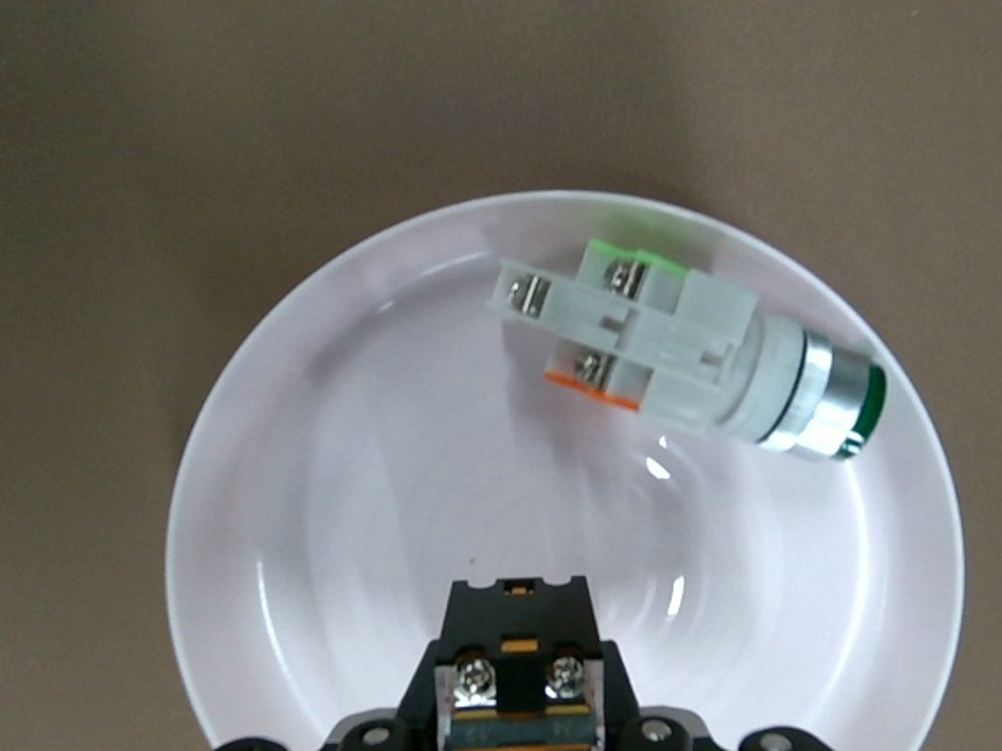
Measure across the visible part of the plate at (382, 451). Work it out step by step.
True size ≈ 17.6 cm
Edge pixels: (182, 461), (955, 501)
Size in pixels = √((955 − 182)² + (501 − 461)²) = 774 px
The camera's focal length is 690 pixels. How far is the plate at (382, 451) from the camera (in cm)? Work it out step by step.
Depth = focal length × true size / size in pixels = 690 × 17.6 / 774 = 15.7 cm
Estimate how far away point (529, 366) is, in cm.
16.6
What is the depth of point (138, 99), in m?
0.159
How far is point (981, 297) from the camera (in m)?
0.164
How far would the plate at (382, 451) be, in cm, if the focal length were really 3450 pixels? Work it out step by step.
Depth = focal length × true size / size in pixels = 3450 × 17.6 / 774 = 78.4 cm
